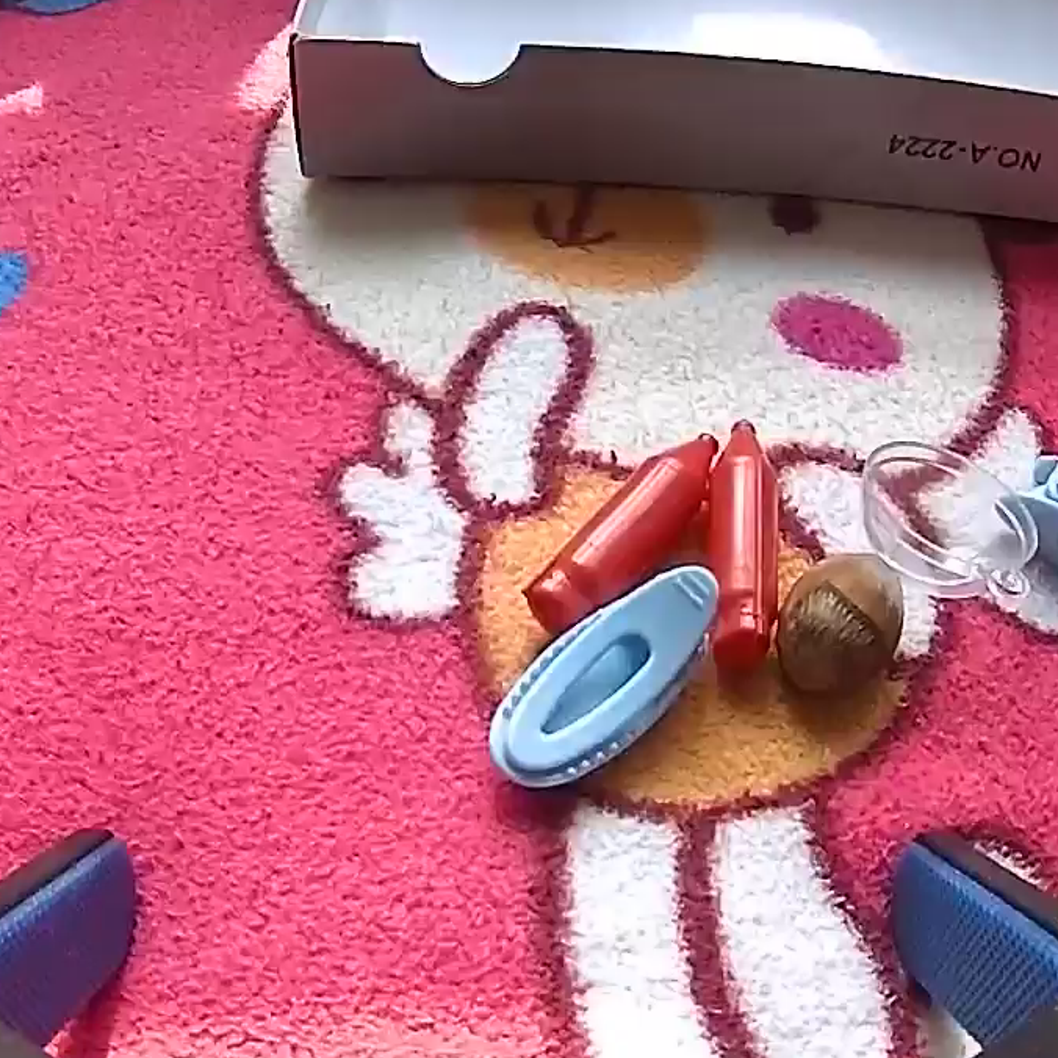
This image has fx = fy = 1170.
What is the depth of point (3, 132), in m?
0.266
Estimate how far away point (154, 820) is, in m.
0.154
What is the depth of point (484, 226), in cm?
23.7
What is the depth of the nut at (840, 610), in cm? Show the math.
True size ≈ 2.0 cm
Opposite edges: (840, 556), (840, 697)
Apparent size = 697 − 556 = 141 px
Depth = focal length × true size ÷ apparent size = 1170 × 2.0 ÷ 141 = 16.6 cm
